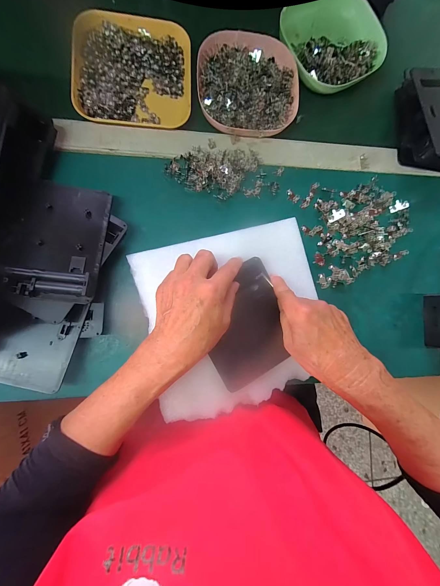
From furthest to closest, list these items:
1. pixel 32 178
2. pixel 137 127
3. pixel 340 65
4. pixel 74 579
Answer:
pixel 340 65
pixel 137 127
pixel 32 178
pixel 74 579

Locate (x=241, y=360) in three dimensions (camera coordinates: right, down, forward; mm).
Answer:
(35, 111, 403)

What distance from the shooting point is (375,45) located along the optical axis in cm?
35.2

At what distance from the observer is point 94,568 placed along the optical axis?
0.16 m

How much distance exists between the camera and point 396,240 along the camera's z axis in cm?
35.7

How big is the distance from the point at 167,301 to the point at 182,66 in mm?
329

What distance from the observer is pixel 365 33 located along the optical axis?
0.35 metres

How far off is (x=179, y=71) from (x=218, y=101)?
0.08 m

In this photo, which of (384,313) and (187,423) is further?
(384,313)

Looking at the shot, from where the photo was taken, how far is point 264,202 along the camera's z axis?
337 mm

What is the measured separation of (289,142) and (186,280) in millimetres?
263

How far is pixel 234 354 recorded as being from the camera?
0.40m

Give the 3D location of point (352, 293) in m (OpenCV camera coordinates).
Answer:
(0.190, 0.001, 0.348)

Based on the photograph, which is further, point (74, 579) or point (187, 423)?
point (187, 423)

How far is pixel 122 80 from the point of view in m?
0.32

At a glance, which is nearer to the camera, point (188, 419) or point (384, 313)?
point (188, 419)

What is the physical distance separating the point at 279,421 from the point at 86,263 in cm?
27.9

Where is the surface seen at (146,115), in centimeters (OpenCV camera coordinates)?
(-9.8, -23.6, 32.2)

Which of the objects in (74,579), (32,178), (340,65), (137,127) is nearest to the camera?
(74,579)

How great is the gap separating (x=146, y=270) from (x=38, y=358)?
0.15 metres

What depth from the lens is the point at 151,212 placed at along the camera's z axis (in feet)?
1.02

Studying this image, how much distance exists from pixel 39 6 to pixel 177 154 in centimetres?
37.9

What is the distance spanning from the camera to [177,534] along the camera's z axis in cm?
17.5
